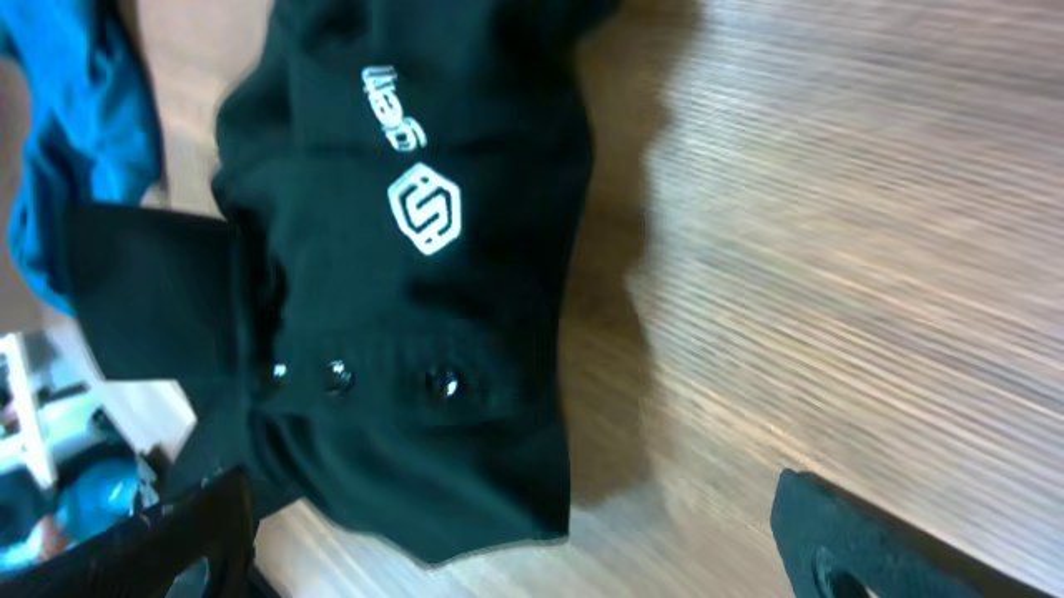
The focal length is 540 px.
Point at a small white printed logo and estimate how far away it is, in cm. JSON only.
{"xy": [423, 193], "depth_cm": 14.9}
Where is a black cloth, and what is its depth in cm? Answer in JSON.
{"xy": [404, 135], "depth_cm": 14.6}
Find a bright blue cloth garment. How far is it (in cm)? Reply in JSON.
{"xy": [93, 151], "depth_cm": 39.4}
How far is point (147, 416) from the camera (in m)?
0.558
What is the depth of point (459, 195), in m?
0.146
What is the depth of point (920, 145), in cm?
12.4
